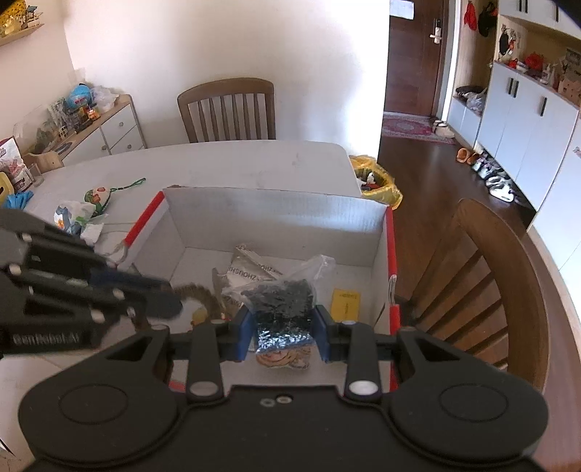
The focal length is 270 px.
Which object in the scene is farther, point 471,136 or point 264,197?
point 471,136

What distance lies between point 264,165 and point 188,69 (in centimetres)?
93.7

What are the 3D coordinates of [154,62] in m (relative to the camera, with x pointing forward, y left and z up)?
(0.975, 0.640, 0.901)

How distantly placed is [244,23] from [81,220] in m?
1.046

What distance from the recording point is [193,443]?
3.9 cm

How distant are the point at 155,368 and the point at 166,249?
30.0 cm

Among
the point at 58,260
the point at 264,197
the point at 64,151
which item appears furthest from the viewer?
the point at 64,151

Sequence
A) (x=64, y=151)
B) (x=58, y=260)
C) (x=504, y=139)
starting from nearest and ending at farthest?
(x=58, y=260), (x=64, y=151), (x=504, y=139)

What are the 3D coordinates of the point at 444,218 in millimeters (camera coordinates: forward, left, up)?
(1497, -1006, 185)

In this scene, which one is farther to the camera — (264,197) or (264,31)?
(264,31)

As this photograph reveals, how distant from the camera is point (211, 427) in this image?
0.144 feet

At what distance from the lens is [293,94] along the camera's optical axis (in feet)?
3.703

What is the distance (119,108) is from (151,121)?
21.2 centimetres

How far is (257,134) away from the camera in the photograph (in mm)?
1214

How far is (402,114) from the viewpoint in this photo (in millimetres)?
2550

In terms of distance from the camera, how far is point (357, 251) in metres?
0.329

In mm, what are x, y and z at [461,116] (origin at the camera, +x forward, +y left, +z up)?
(2028, -1747, 1302)

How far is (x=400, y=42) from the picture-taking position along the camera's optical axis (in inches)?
76.68

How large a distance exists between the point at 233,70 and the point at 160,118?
0.475m

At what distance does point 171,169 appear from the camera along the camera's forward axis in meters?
0.561

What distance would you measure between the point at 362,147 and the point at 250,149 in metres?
0.933

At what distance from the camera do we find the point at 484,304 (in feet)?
3.307

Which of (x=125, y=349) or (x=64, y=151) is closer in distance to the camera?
(x=125, y=349)
